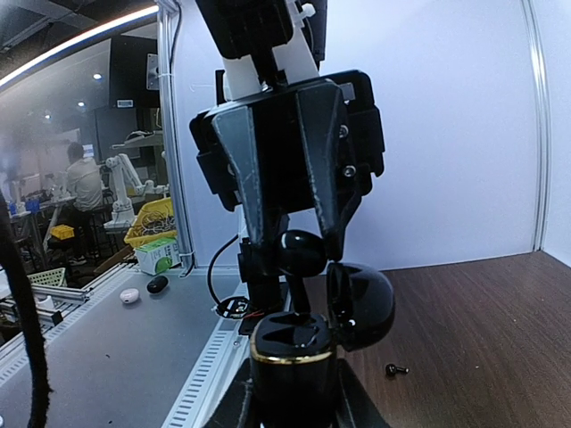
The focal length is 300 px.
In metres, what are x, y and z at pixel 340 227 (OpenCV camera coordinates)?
(0.016, 0.005, 0.095)

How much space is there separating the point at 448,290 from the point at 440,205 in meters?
0.234

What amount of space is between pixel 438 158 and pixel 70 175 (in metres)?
3.554

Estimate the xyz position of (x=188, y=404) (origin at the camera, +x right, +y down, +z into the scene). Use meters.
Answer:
(-0.134, 0.254, 0.329)

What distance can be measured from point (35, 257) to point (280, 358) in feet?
11.980

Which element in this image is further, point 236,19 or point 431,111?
point 431,111

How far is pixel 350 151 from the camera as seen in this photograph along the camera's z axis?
144 mm

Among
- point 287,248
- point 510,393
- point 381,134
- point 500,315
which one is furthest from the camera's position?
point 500,315

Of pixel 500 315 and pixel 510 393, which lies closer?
pixel 510 393

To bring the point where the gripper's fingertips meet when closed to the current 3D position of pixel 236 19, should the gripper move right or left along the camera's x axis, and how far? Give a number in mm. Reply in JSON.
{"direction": "left", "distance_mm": 24}

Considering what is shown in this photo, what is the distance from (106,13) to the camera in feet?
7.950

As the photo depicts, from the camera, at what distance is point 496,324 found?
0.413 meters

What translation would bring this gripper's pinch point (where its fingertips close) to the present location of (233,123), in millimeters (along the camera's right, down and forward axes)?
(-27, -94, 38)

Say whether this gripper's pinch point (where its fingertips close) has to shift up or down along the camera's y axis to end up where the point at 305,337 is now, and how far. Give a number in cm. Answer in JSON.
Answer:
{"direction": "up", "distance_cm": 2.3}

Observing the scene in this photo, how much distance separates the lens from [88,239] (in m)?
2.787

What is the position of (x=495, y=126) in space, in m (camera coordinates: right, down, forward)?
(0.534, -0.223, 0.639)

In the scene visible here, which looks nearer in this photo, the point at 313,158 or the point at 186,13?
the point at 313,158

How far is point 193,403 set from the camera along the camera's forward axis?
13.03 inches

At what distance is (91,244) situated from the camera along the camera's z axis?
2805 mm

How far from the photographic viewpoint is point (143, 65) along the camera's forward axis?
75.7 centimetres

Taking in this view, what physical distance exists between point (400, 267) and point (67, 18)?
4.154 metres

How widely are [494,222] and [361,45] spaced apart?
577 mm

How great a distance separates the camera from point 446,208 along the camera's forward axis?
69.8 cm

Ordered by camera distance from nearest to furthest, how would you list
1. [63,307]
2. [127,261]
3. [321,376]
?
1. [321,376]
2. [63,307]
3. [127,261]

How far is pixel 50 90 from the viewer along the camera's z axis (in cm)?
286.3

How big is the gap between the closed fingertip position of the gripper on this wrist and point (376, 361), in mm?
365

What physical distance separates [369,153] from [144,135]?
851mm
